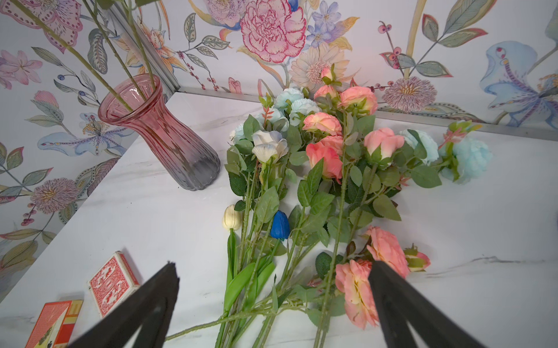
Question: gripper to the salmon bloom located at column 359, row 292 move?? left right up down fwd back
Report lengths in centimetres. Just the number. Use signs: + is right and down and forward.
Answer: [10.5, 14.6, 8.7]

